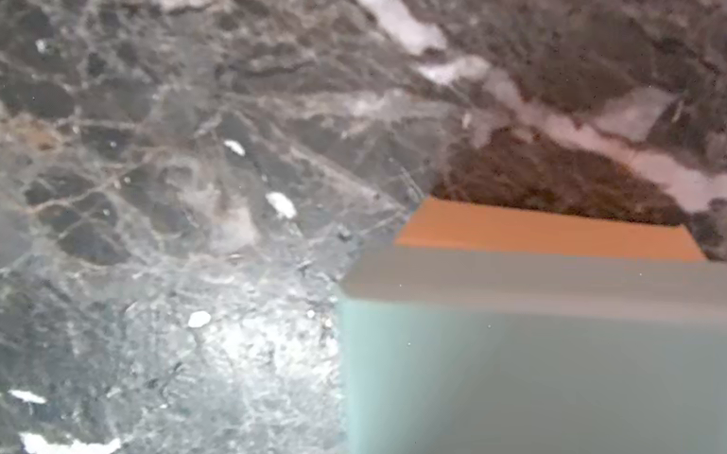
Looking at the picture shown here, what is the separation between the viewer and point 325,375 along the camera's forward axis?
0.14m

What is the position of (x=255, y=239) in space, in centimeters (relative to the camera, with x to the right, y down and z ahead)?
(-1.8, 0.2, 12.9)

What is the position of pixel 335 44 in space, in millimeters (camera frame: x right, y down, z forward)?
(-4, -29, 114)

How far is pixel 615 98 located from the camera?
10.4cm

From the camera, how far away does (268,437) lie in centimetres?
14.3

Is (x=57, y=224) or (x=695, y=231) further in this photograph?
(x=57, y=224)

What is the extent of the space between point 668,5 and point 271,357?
0.10 m

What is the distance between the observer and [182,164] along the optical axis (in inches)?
5.04

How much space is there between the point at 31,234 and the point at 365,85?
0.07 m

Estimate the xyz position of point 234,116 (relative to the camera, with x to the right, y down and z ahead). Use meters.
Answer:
(-0.021, -0.018, 0.123)

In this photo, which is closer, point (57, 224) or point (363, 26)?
point (363, 26)

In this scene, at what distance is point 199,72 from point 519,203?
0.06 meters

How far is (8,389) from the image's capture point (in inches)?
6.05

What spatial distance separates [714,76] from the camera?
0.10 meters

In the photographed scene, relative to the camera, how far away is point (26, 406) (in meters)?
0.15

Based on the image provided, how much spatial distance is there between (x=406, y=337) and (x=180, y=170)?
67mm

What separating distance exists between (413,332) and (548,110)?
5.1cm

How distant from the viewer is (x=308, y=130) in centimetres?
12.0

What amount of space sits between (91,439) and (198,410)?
0.03 meters

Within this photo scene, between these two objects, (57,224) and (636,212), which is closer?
(636,212)

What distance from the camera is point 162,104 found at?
0.12m
